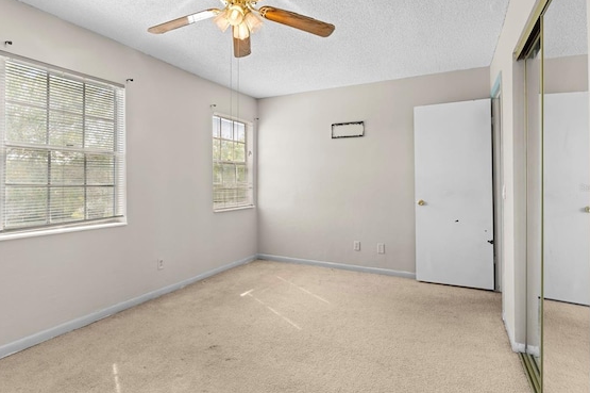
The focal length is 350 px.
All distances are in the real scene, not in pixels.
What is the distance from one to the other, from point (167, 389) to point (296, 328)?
1.16 metres

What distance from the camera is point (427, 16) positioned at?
277cm

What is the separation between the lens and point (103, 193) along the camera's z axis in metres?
3.12

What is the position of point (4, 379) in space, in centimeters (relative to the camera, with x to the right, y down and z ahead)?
(-179, 113, 209)

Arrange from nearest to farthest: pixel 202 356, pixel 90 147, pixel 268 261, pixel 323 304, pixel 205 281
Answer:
pixel 202 356 → pixel 90 147 → pixel 323 304 → pixel 205 281 → pixel 268 261

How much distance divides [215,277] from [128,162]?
1827mm

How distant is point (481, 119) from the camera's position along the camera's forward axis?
3.95 meters

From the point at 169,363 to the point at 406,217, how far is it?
3.23 metres

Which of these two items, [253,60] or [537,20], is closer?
[537,20]

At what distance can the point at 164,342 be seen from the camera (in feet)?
8.59

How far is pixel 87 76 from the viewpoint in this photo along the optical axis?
9.46ft

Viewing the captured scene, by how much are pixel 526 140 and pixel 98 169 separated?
131 inches

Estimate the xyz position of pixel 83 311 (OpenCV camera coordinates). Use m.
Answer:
(-1.79, 0.97, 2.88)

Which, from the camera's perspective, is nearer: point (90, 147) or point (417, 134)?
point (90, 147)

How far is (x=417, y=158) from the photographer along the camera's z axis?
4.28 m

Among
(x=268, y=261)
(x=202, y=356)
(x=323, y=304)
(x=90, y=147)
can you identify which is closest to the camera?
(x=202, y=356)

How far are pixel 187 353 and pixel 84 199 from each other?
160cm

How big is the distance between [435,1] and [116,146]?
2.93 meters

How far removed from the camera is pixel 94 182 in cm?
302

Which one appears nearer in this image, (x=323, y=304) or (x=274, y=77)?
(x=323, y=304)

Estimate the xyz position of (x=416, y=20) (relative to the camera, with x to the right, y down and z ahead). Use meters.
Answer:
(0.97, -1.42, 2.84)

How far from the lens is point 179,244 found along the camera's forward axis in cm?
390

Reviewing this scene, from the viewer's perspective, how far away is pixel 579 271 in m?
1.30
